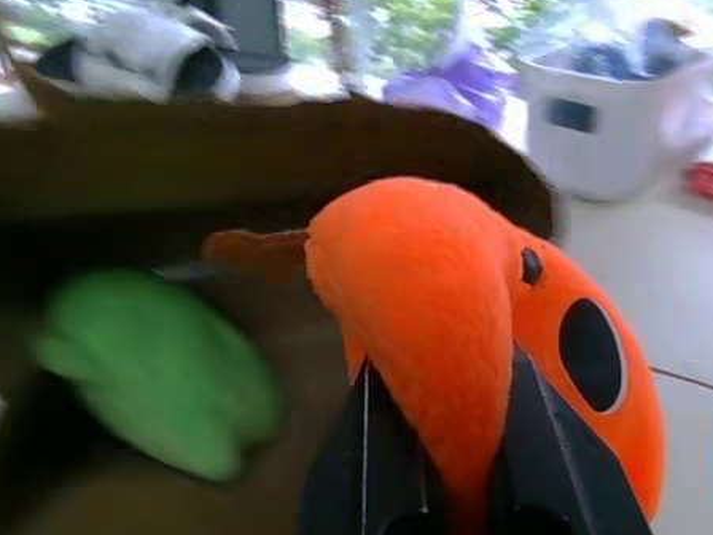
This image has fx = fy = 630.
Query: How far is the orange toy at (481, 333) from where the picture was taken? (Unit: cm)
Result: 6.8
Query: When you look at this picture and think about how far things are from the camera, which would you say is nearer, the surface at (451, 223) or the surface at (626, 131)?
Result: surface at (451, 223)
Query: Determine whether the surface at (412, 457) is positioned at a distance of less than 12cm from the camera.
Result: yes
